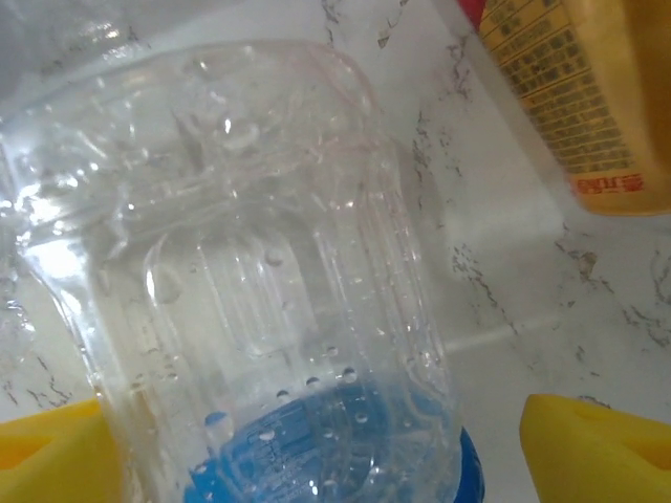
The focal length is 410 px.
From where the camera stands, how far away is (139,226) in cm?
10.0

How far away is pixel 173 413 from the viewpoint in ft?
0.326

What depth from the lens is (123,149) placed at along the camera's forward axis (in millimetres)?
99

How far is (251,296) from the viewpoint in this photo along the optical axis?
0.342ft

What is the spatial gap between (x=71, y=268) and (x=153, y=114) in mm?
43

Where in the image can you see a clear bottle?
(253, 294)

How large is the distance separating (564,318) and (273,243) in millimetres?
82

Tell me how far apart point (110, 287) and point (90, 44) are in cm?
5.8

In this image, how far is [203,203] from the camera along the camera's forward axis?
0.331 feet

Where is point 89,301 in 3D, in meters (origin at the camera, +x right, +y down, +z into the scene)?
(-0.061, 0.011, 0.101)

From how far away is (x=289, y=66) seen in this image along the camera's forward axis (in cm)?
9.9

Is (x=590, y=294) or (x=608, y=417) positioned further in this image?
(x=590, y=294)

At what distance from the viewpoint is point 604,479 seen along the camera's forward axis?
2.63 inches

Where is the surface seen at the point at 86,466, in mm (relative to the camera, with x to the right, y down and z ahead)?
(-42, 36, 70)

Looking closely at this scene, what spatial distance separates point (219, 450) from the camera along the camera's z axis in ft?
0.320

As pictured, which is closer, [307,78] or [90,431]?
[90,431]

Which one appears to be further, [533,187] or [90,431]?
[533,187]
